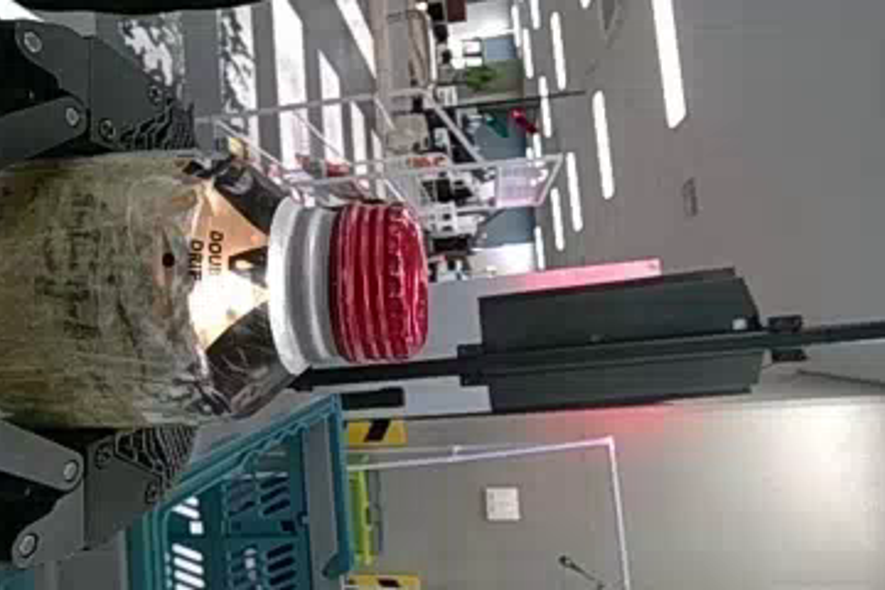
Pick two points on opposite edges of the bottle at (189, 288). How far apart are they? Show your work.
True size ≈ 7.0 cm
Opposite edges: (186, 155), (194, 423)
Size in pixels = √((194 - 186)² + (423 - 155)²) = 268 px
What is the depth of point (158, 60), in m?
2.121
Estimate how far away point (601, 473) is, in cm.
210.3
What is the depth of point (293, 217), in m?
0.140
